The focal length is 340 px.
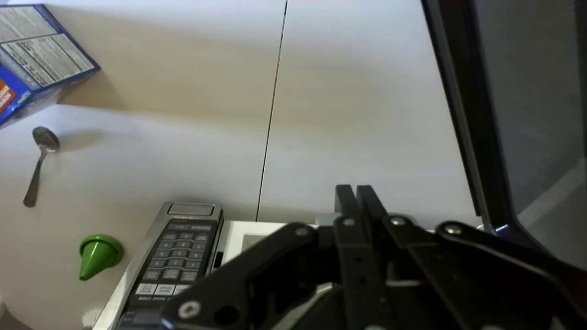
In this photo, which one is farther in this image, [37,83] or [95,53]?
[95,53]

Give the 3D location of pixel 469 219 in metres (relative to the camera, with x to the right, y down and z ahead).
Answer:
(0.304, 0.092, 0.588)

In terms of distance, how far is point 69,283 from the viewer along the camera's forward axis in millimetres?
625

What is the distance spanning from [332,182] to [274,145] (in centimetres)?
11.3

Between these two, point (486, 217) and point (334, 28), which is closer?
point (334, 28)

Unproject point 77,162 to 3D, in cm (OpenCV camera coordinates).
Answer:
(-33.5, -0.8, 51.6)

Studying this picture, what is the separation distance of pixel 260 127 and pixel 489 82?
33.1 cm

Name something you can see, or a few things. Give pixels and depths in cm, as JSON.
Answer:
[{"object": "keypad", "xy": [176, 256], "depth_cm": 41.8}, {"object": "green cone", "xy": [100, 254], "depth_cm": 56.7}, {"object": "spoon", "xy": [46, 140], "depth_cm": 49.3}, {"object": "blue box", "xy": [46, 59], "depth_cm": 36.9}]

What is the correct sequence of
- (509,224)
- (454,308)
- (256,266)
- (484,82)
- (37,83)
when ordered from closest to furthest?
1. (454,308)
2. (256,266)
3. (37,83)
4. (484,82)
5. (509,224)

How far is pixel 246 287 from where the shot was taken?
93 mm

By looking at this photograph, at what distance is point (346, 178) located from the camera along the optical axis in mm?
546

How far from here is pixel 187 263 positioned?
40.7 cm

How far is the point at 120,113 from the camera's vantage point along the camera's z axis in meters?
0.484

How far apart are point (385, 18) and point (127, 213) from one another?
1.628 ft

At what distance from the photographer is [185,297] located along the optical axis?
89mm

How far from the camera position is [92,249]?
22.40 inches

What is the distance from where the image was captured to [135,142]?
0.505 meters

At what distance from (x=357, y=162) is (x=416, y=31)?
20.3 cm
